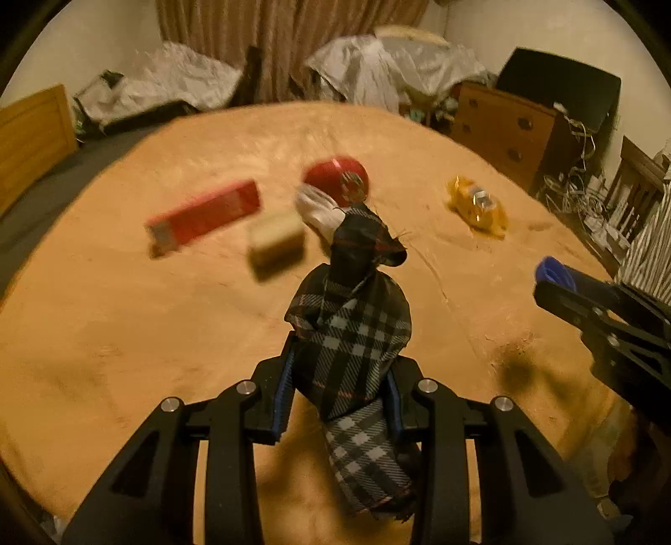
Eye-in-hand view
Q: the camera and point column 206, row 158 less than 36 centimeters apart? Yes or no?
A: no
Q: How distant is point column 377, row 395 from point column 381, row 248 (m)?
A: 0.054 meters
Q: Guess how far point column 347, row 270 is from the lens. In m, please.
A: 0.089 meters
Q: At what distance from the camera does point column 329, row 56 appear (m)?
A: 1.542 meters
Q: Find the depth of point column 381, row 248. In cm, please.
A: 9.0 centimeters
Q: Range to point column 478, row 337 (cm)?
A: 19.2 centimeters
